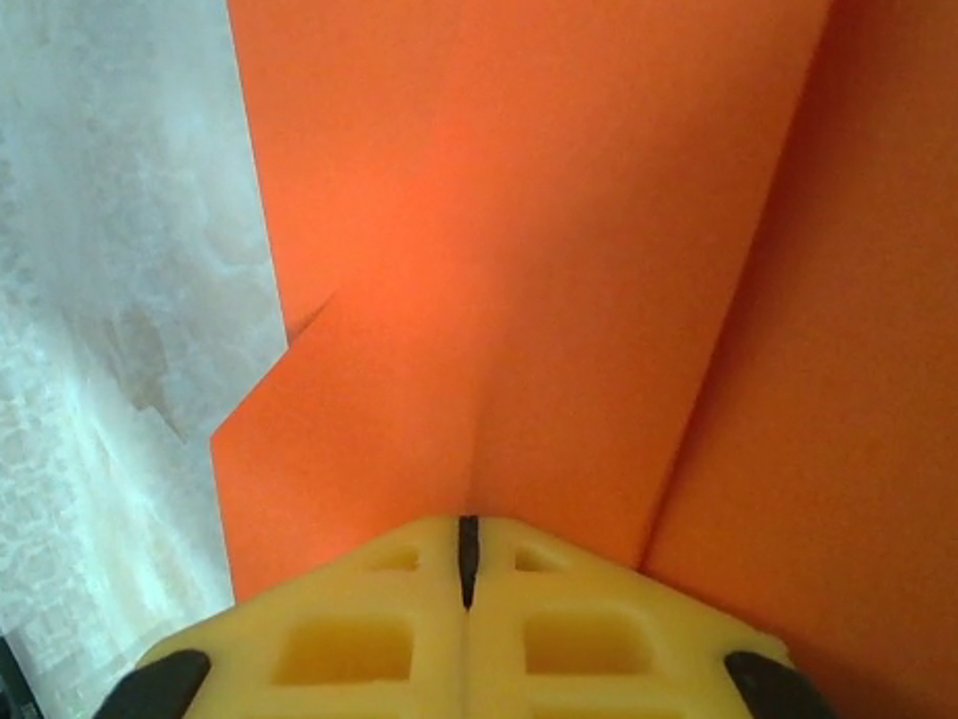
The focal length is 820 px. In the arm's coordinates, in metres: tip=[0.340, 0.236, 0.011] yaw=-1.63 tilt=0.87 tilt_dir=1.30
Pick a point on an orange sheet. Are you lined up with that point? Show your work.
Orange sheet: at (905, 493)
Where the gripper would land if lowered straight down: (495, 550)
Gap right in the picture ≈ 0.041 m
Gap up in the picture ≈ 0.028 m
Picture right, in the arm's axes = (cos(yaw), sin(yaw)) = (cos(-1.63), sin(-1.63)) = (-0.059, -0.998)
Picture up, in the arm's axes = (-sin(yaw), cos(yaw)) = (0.998, -0.059)
Move = gap right × picture right + gap up × picture up = 0.041 × (-0.059, -0.998) + 0.028 × (0.998, -0.059) = (0.026, -0.043) m
Goal = tip + move = (0.340, 0.236) + (0.026, -0.043) = (0.366, 0.193) m
Length of the move = √(0.026² + (-0.043)²) = 0.050 m
Lined up (within 0.02 m)? 0.050 ≥ 0.02, so no
